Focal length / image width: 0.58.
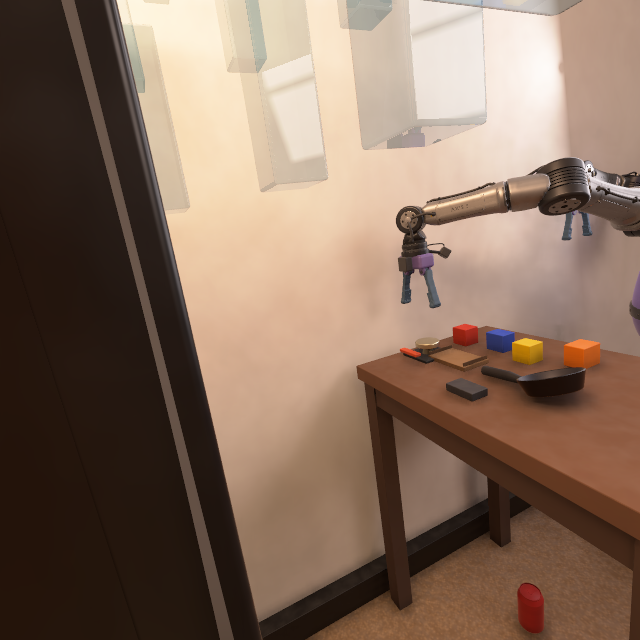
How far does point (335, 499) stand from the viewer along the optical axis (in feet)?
3.83

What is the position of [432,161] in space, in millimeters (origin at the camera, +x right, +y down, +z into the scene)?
(336, -473, 1128)

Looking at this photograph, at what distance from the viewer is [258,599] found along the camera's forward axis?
1106mm

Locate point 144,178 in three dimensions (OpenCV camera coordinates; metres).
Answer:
(-0.026, -0.021, 0.057)

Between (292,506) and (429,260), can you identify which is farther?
(292,506)

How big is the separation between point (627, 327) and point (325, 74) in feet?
5.52

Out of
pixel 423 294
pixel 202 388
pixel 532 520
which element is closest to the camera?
pixel 202 388

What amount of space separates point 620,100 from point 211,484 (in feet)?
6.55

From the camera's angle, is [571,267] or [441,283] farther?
[571,267]

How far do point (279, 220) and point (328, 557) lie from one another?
103.5 cm

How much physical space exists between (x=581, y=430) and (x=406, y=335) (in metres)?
0.60

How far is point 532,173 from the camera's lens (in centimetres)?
83.3

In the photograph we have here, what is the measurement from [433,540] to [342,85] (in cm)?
145.1

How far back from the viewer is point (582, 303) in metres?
1.53

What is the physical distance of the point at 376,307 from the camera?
3.685 ft

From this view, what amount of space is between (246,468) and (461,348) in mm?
686

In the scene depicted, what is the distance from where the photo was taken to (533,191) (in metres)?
0.80

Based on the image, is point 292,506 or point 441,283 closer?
point 292,506

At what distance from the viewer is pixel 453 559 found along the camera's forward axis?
132.9 cm

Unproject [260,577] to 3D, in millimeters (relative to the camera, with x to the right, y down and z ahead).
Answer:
(-173, 748, 1098)

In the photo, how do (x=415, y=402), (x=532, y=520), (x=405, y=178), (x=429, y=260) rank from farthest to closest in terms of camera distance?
(x=532, y=520) → (x=405, y=178) → (x=429, y=260) → (x=415, y=402)

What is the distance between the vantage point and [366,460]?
1.19 meters

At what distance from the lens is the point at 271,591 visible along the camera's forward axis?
112.1cm
